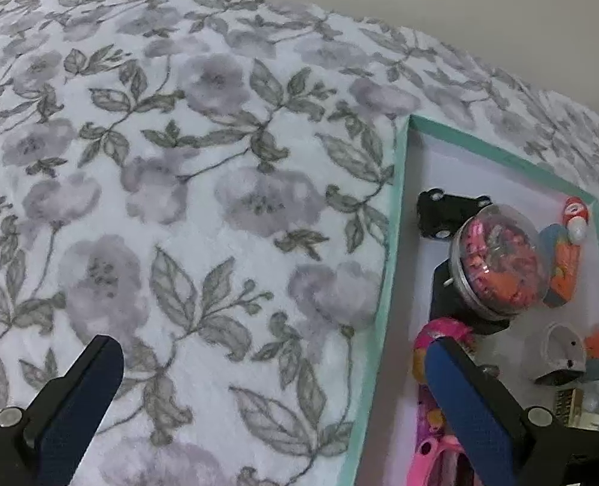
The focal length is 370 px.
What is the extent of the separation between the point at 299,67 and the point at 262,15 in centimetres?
11.9

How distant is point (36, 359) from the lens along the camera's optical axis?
0.181 metres

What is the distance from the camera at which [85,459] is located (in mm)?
162

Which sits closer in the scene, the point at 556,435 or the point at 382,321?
the point at 556,435

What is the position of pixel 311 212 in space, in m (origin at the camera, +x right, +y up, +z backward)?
(0.008, 0.021, -0.258)

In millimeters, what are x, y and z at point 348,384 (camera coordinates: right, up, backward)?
(31, -85, -210)

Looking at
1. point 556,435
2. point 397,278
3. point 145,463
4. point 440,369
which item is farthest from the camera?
point 397,278

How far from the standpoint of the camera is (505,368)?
0.224m

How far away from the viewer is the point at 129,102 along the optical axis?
28.0 cm

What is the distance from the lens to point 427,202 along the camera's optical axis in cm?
24.4

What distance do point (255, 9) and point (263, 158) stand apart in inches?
9.10

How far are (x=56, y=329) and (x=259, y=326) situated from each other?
13.2cm

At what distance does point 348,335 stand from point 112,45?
360 mm

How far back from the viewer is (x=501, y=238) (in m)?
0.207

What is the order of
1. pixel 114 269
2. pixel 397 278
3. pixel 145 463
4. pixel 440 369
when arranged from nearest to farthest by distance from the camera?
1. pixel 440 369
2. pixel 145 463
3. pixel 114 269
4. pixel 397 278

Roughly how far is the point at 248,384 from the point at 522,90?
1.523 ft

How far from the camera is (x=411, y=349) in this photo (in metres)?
0.223

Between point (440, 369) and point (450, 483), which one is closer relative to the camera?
point (440, 369)

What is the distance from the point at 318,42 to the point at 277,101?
110 mm

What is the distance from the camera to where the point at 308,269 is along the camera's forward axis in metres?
0.239

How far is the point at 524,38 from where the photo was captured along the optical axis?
374 mm

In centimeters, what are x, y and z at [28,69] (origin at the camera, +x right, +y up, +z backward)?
(-29.1, 19.0, -28.7)

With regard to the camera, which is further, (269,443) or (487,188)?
(487,188)
